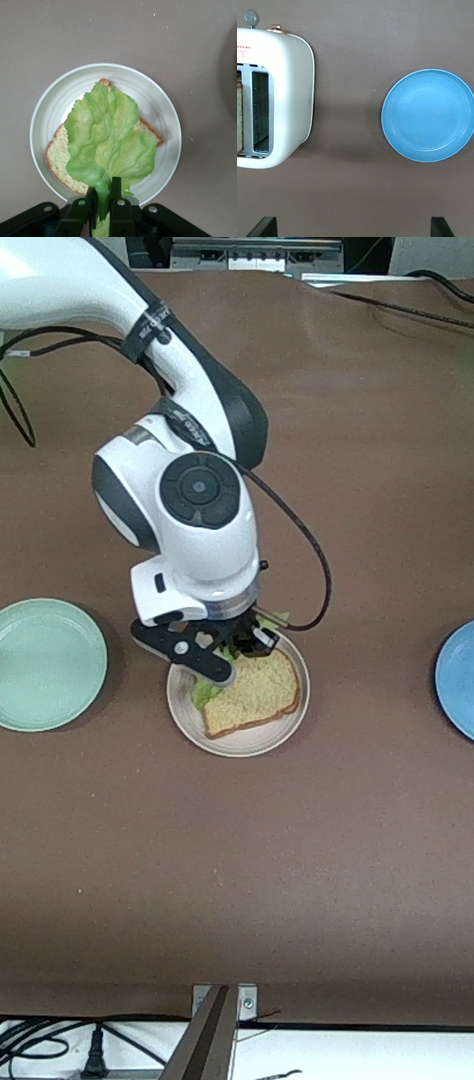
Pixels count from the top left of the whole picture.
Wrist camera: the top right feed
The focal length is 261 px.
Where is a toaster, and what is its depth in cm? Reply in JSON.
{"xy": [282, 94], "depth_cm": 39.7}
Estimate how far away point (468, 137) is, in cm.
54.8
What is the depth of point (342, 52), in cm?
53.4
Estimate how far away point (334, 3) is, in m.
0.512
